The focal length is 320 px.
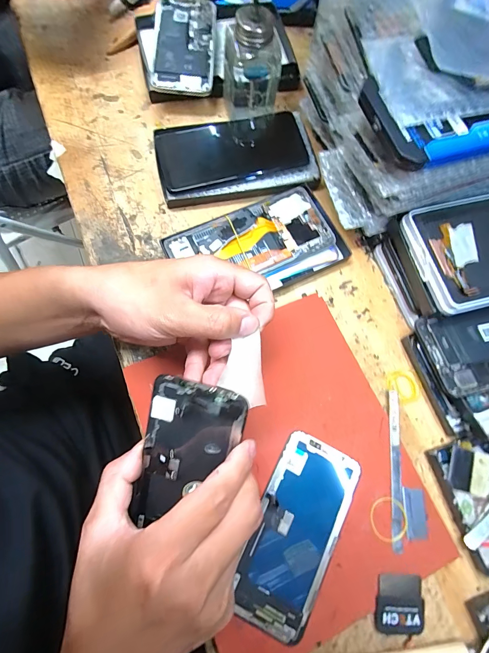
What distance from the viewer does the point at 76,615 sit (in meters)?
0.180

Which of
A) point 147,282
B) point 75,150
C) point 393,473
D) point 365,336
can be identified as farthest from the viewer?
point 75,150

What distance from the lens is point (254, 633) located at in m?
0.237

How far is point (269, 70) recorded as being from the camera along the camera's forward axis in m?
0.329

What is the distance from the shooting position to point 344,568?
256 millimetres

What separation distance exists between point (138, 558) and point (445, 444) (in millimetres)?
265

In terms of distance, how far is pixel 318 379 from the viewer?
0.302 m

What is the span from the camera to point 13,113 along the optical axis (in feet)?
1.568

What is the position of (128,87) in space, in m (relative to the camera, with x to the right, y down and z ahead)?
(-0.142, -0.292, 0.390)

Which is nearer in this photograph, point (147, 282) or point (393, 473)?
point (147, 282)

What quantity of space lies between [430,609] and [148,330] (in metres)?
0.308

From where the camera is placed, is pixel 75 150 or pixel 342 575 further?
pixel 75 150

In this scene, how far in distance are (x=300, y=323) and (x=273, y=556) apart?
0.198m

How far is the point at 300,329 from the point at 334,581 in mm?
208

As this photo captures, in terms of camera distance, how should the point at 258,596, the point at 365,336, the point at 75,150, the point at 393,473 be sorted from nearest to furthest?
the point at 258,596, the point at 393,473, the point at 365,336, the point at 75,150

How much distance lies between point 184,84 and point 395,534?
0.494 metres

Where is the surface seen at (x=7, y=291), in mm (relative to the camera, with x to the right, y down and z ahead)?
(-181, -27, 245)

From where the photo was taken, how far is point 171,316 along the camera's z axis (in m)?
0.211

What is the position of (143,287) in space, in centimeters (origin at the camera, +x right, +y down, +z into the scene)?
(-6.8, -2.6, 21.6)

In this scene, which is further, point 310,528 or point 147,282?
point 310,528

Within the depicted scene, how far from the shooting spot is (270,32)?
30.3cm

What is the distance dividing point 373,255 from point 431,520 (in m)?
0.254

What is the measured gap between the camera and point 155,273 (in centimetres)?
22.2
